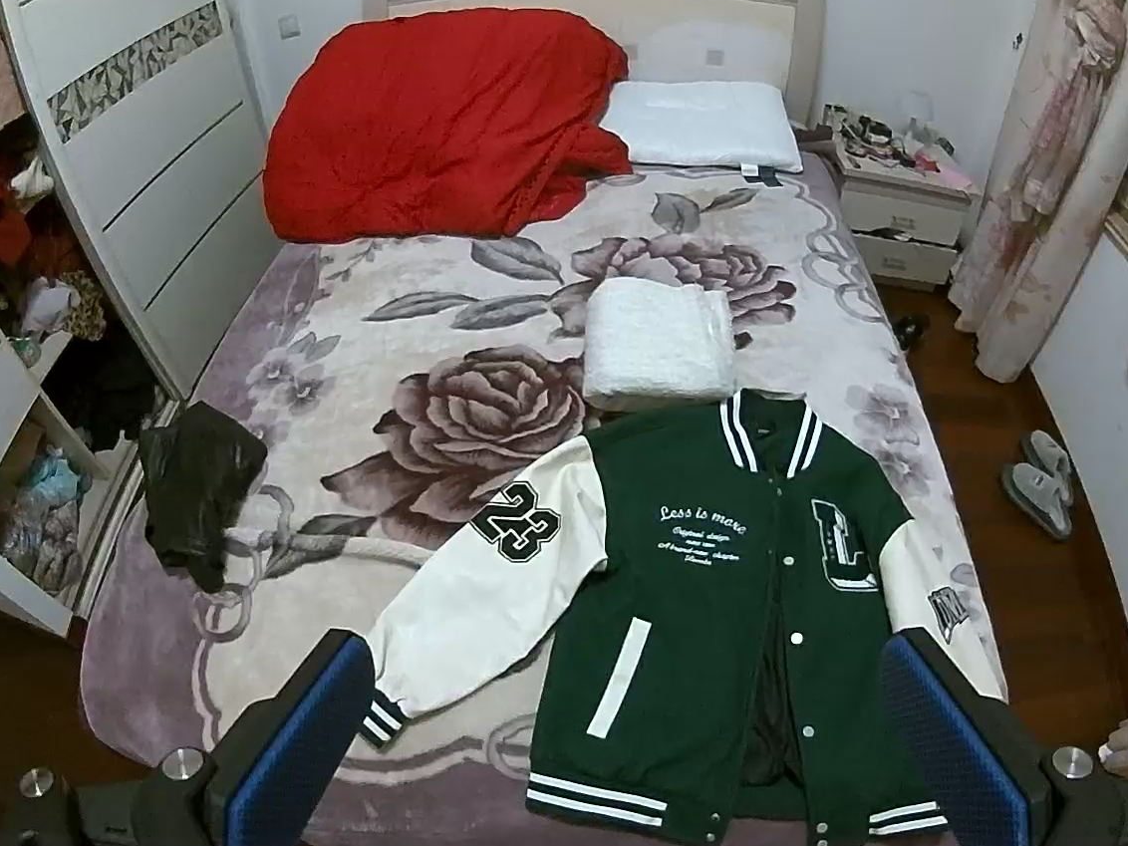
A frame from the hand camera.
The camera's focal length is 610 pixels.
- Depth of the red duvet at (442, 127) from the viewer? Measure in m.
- 1.259 m from the camera.
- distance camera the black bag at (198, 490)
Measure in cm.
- Roughly 79.1 cm.
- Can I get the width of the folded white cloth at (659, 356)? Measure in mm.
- Best guess: 244 mm.
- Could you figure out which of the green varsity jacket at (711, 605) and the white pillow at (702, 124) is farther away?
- Probably the white pillow.
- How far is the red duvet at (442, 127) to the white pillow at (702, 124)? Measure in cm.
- ~71.9 cm
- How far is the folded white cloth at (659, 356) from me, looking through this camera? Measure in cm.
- About 94.5 cm.
